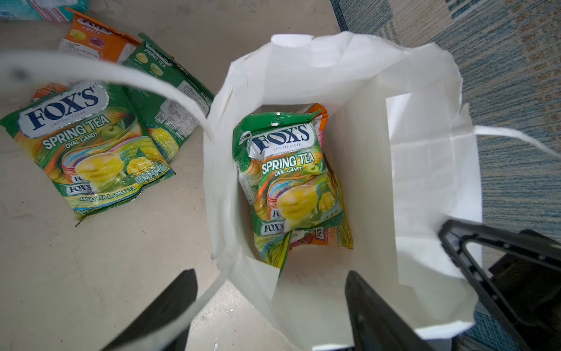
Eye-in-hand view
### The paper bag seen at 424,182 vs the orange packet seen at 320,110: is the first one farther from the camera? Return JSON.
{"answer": false}

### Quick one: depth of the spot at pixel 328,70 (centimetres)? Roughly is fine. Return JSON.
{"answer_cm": 16}

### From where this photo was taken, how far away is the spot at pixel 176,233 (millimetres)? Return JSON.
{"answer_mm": 311}

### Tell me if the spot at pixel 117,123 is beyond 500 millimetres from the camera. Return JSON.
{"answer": false}

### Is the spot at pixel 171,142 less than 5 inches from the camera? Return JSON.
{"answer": false}

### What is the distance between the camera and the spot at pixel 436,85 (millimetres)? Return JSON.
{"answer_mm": 144}

